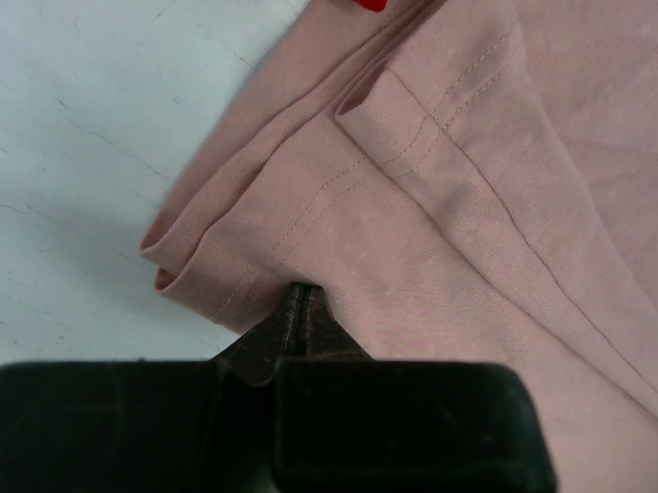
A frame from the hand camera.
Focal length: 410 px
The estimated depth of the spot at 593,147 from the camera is 14.9 cm.
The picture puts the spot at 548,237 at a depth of 15.2 cm.
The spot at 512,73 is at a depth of 12.4 cm.
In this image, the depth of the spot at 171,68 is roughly 11.4 cm.
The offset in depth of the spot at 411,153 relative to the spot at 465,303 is -3.6 cm.
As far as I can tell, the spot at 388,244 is 14.9 cm from the camera.
